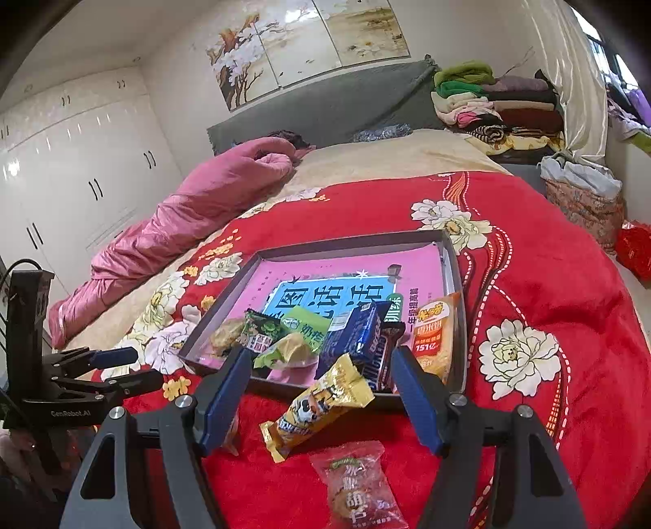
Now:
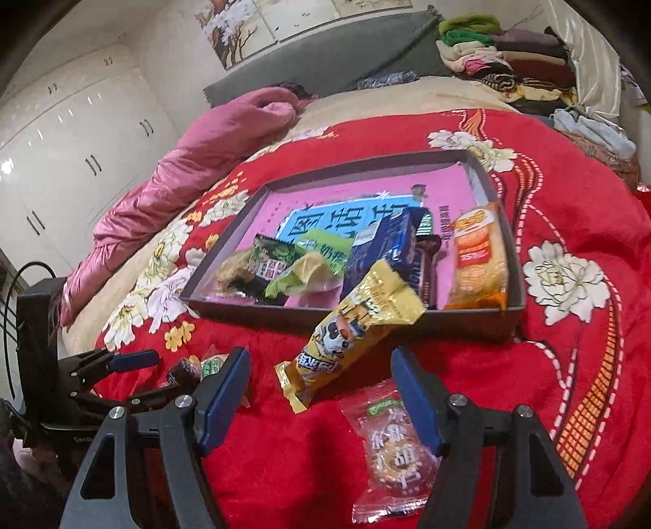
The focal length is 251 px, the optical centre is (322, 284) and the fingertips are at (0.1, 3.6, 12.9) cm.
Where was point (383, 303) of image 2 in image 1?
[343, 390]
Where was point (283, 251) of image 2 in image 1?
[270, 327]
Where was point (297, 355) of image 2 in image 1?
[278, 418]
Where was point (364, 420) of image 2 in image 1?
[329, 472]
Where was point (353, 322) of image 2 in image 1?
[320, 402]
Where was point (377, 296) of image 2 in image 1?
[340, 383]
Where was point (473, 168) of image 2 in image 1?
[446, 249]
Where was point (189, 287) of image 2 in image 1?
[186, 347]
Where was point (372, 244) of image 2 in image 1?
[343, 332]
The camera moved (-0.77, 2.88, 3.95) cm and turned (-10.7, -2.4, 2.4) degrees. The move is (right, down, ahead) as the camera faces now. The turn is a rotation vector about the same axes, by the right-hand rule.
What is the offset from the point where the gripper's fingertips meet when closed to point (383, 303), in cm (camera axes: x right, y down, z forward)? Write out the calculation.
In image 1: (343, 390)
Lens distortion: too large to triangulate
Depth ≈ 11.9 cm
Right of the camera = (x − centre x) × depth ÷ focal length = (383 − 322) × 11.9 ÷ 251 = 2.9 cm
Down from the camera = (y − centre y) × depth ÷ focal length = (303 − 284) × 11.9 ÷ 251 = 0.9 cm
From the fingertips = (right, down, depth) − fingertips = (2.9, 0.9, 11.9) − (0.1, 3.6, 12.9) = (2.8, -2.7, -1.0) cm
Would closing now pinch that exact spot? no
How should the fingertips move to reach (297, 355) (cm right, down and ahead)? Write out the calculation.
In image 1: (278, 418)
Lens distortion: too large to triangulate
Depth ≈ 17.6 cm
Right of the camera = (x − centre x) × depth ÷ focal length = (297 − 322) × 17.6 ÷ 251 = -1.8 cm
Down from the camera = (y − centre y) × depth ÷ focal length = (355 − 284) × 17.6 ÷ 251 = 5.0 cm
From the fingertips = (right, down, depth) − fingertips = (-1.8, 5.0, 17.6) − (0.1, 3.6, 12.9) = (-1.9, 1.4, 4.7) cm
Would closing now pinch that exact spot? no
